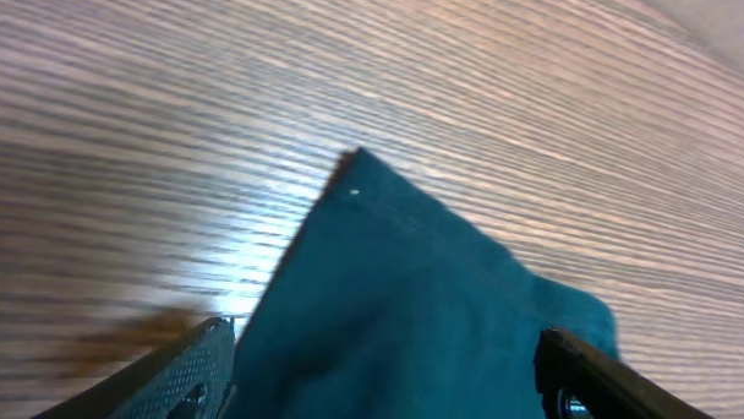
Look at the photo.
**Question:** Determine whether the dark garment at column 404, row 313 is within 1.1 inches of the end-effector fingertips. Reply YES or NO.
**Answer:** NO

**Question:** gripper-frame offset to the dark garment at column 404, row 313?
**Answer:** 0.3 inches right, 1.0 inches down and 1.4 inches forward

